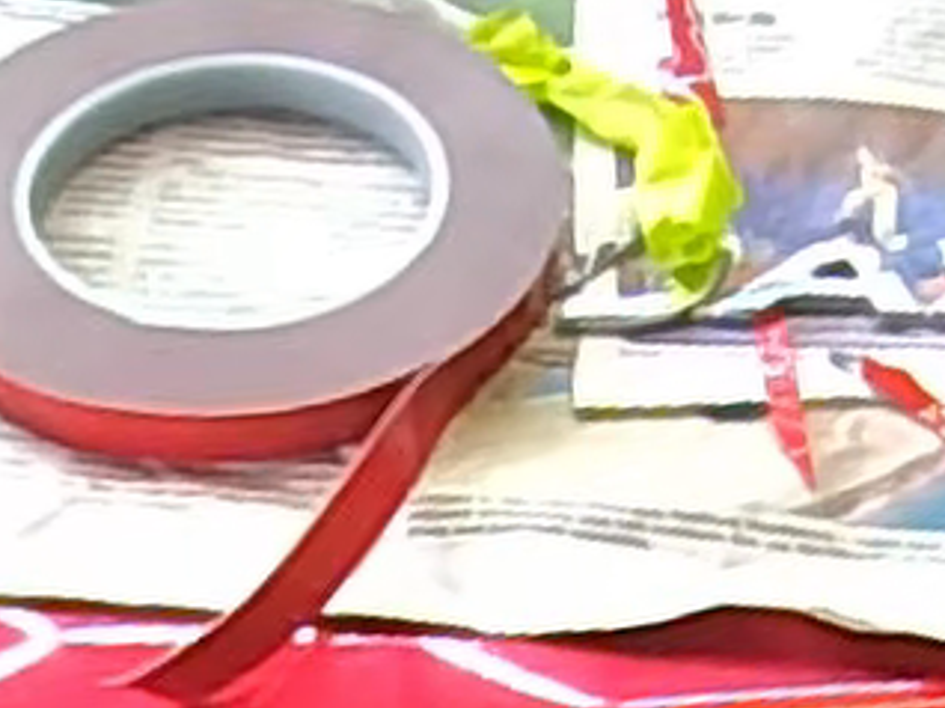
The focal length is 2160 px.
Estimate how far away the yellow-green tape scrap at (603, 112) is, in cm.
44.3
